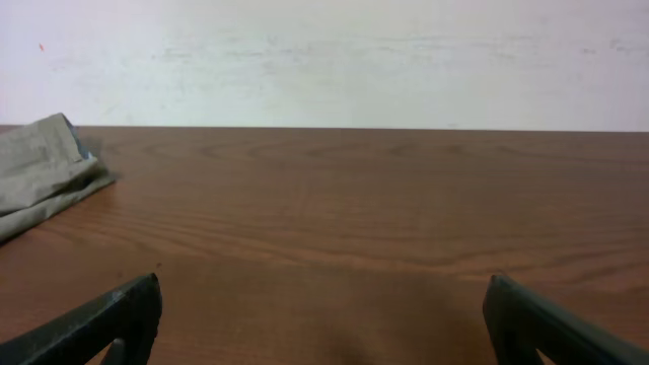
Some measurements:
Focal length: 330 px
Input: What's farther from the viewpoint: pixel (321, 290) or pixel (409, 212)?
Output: Pixel (409, 212).
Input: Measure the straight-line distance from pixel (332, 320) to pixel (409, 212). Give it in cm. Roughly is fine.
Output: About 17 cm.
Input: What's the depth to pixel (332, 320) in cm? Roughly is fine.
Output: About 28 cm.
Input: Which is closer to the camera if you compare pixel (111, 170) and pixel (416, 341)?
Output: Pixel (416, 341).
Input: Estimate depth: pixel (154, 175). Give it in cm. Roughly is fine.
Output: About 51 cm.
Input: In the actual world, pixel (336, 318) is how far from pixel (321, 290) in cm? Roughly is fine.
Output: About 3 cm.
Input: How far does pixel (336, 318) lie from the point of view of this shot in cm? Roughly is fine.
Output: About 28 cm.
